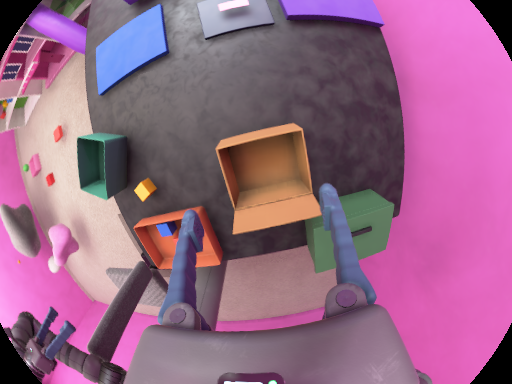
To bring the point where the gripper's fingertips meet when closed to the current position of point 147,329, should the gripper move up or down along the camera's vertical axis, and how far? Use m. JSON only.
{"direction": "down", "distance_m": 0.037}

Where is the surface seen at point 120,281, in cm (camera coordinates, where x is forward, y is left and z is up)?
(89.8, 102.0, -67.4)

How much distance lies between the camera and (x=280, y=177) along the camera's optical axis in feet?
1.277

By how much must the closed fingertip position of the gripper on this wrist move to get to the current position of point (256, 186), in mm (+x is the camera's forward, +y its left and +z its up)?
(221, 2, 31)

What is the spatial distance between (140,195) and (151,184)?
0.041 m

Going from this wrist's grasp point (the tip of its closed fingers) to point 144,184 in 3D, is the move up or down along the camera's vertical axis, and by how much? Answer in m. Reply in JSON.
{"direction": "up", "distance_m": 0.037}

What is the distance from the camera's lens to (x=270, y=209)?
0.991 feet

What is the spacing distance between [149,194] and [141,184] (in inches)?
1.27

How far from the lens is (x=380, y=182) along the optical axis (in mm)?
396

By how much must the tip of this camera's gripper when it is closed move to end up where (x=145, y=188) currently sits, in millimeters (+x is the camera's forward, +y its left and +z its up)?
(187, 272, 27)

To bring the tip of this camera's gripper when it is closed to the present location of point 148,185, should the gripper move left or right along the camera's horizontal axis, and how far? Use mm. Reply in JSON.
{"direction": "left", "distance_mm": 272}

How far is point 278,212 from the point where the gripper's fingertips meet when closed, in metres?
0.121

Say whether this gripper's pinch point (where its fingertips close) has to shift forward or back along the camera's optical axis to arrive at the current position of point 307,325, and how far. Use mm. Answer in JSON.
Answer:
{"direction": "back", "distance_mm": 132}

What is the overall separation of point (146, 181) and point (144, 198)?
4.3 cm

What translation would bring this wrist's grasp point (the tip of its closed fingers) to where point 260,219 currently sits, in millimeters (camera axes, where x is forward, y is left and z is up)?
(110, -5, -27)

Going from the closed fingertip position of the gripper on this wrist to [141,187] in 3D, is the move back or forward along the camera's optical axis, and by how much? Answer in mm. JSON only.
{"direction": "forward", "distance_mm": 186}

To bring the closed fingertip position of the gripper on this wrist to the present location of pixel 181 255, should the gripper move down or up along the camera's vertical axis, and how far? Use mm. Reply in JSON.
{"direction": "down", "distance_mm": 27}

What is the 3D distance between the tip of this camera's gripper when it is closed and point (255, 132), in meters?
0.191

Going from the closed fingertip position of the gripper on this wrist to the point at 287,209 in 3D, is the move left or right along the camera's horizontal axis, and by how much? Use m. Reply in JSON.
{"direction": "right", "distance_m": 0.051}

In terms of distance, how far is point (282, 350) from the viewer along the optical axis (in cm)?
3.6
